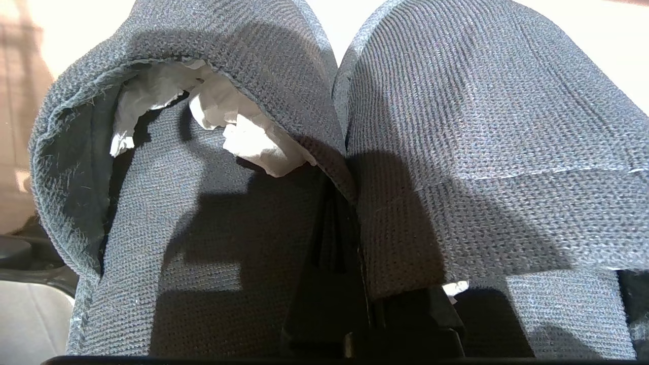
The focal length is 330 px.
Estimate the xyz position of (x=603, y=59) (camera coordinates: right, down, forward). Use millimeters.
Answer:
(390, -174, 453)

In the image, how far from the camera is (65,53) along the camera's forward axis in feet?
1.481

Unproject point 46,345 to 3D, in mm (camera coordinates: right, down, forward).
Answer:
(-234, 137, 274)

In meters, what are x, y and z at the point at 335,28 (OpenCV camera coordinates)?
(0.015, -0.209, 0.441)

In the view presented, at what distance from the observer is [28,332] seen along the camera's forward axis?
271 mm

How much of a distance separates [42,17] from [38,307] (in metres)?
0.399

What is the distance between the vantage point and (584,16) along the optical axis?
0.441 m

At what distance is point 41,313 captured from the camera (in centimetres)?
26.6

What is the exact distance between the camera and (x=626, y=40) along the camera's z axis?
448 millimetres

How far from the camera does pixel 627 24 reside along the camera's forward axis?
1.452 ft

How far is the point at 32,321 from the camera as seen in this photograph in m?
0.268

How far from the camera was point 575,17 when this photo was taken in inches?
17.39

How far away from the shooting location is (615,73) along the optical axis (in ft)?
1.501
